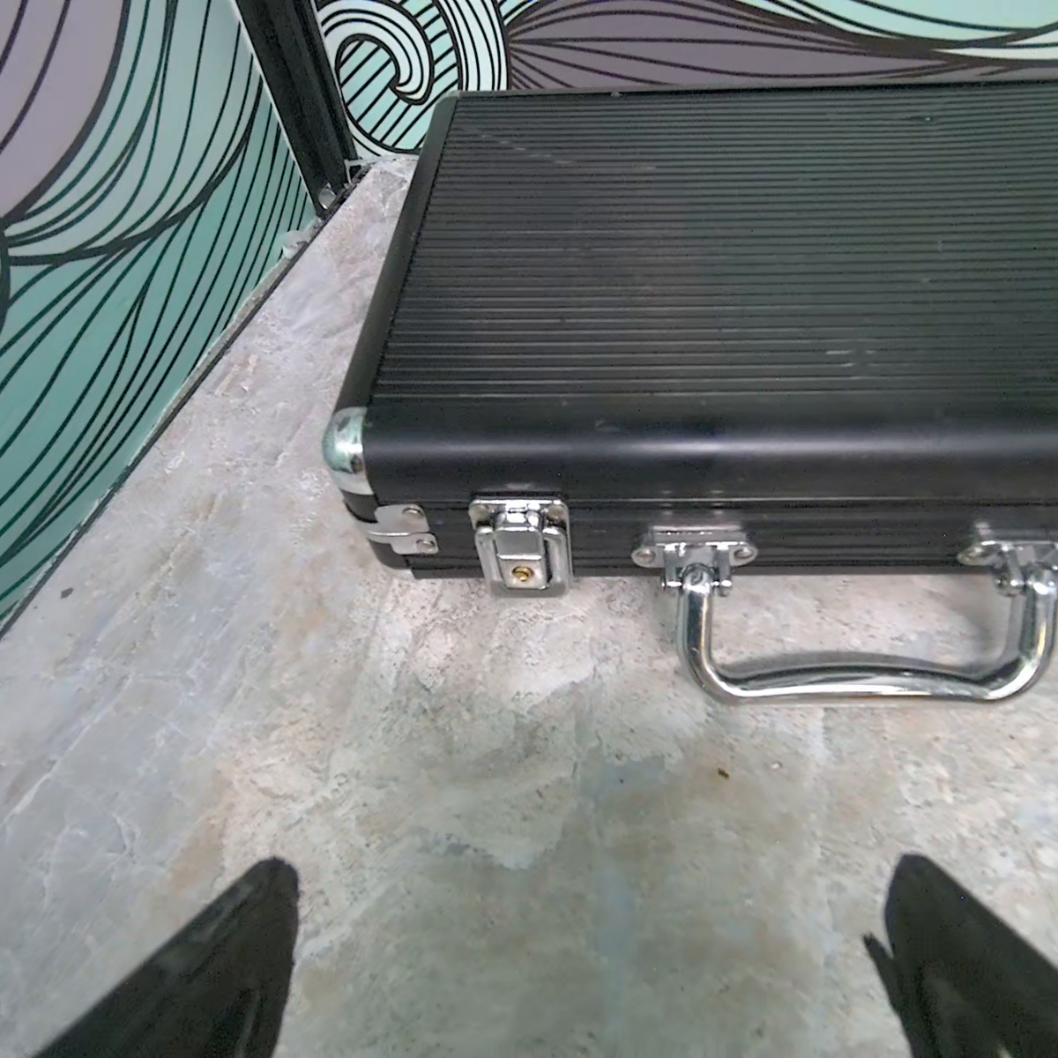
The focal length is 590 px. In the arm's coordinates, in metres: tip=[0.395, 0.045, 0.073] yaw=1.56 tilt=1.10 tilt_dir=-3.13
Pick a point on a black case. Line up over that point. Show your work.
Black case: at (861, 321)
Where the gripper would land: (602, 923)
Error right in the image ≈ 0.079 m
Error up in the image ≈ 0.133 m
Image right, in the arm's axes = (cos(yaw), sin(yaw)) = (cos(1.56), sin(1.56)) = (0.011, 1.000)
Image up, in the arm's axes = (-sin(yaw), cos(yaw)) = (-1.000, 0.011)
Move = error right × image right + error up × image up = 0.079 × (0.011, 1.000) + 0.133 × (-1.000, 0.011) = (-0.132, 0.080) m
Goal = tip + move = (0.395, 0.045) + (-0.132, 0.080) = (0.263, 0.125) m
Length of the move = √((-0.132)² + 0.080²) = 0.154 m
Lined up to begin with (within 0.02 m)? 0.154 ≥ 0.02, so no
